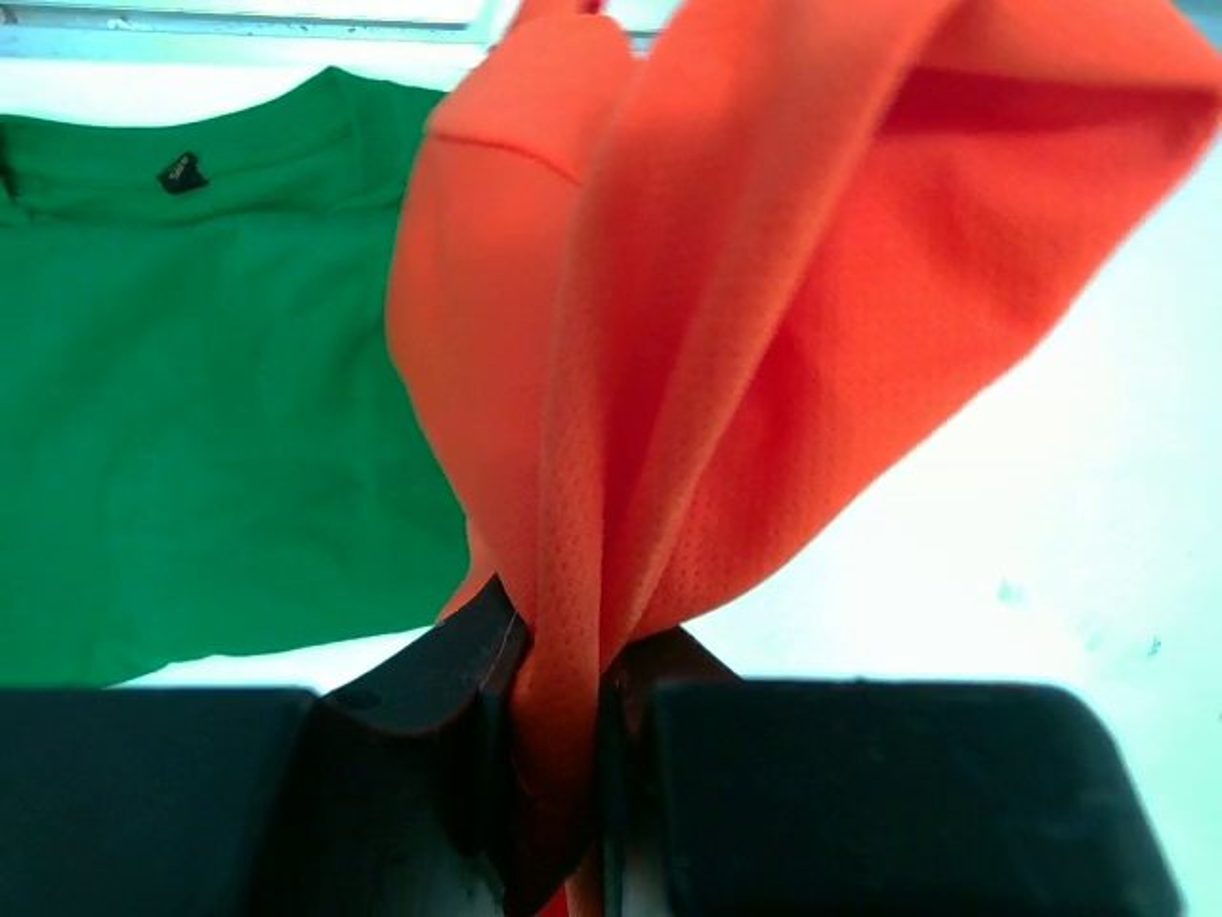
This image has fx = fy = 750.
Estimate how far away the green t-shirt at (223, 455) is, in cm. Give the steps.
True size ~ 22.2 cm
Edge pixels: (205, 122), (235, 652)
Size in pixels = sqrt((235 - 205)**2 + (652 - 122)**2) = 531 px
Depth = focal length * true size / size in pixels = 750 * 22.2 / 531 = 31.4 cm
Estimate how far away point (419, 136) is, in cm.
30.0
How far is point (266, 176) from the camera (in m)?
0.301
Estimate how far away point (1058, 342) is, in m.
0.378
